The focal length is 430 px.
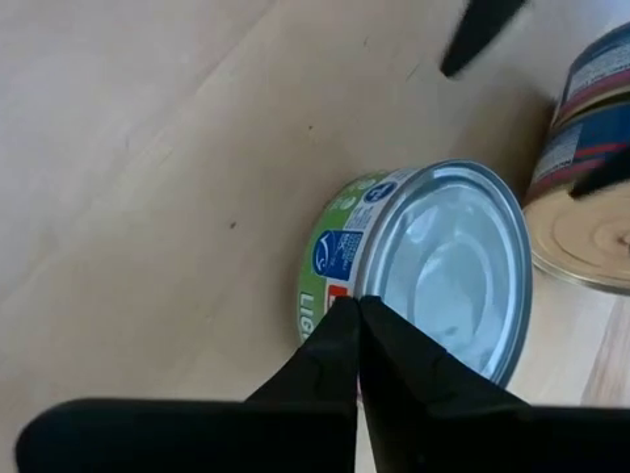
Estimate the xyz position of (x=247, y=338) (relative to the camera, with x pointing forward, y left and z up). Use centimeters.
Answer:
(13.5, 2.2, -3.3)

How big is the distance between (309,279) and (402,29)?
119 millimetres

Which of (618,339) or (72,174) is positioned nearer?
(72,174)

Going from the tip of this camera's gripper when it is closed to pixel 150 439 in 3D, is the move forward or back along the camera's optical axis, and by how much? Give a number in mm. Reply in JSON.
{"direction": "back", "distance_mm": 75}

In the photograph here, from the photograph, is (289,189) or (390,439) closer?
(390,439)

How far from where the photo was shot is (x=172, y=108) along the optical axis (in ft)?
0.43

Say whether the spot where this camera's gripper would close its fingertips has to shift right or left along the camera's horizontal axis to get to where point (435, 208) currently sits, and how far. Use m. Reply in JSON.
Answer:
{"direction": "right", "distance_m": 0.027}

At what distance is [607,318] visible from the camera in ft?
0.80

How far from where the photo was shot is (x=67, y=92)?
115 millimetres

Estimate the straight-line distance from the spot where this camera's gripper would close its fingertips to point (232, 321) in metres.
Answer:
0.04

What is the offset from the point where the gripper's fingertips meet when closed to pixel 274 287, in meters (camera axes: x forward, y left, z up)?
(0.032, 0.021, 0.003)

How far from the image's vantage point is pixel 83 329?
0.369 feet

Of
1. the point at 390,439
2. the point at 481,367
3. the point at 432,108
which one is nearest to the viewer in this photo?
the point at 390,439

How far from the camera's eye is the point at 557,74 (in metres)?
0.24

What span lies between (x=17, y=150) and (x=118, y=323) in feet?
0.17

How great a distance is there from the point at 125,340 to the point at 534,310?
0.19 meters

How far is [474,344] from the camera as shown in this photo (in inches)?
5.22

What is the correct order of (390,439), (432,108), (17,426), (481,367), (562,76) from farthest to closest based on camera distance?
(562,76) > (432,108) > (481,367) > (17,426) > (390,439)

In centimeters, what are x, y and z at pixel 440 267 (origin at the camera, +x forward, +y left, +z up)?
(12.6, -3.7, -0.9)

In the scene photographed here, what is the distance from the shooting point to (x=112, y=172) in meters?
0.12

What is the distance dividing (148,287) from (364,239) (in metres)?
0.06

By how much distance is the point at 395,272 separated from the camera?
11.7 centimetres

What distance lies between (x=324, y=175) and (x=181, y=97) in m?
0.06

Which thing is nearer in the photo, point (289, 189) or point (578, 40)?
point (289, 189)

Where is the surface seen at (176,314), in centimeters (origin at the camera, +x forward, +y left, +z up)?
(12.5, 4.1, -2.3)

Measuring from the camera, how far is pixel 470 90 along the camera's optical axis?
199 millimetres
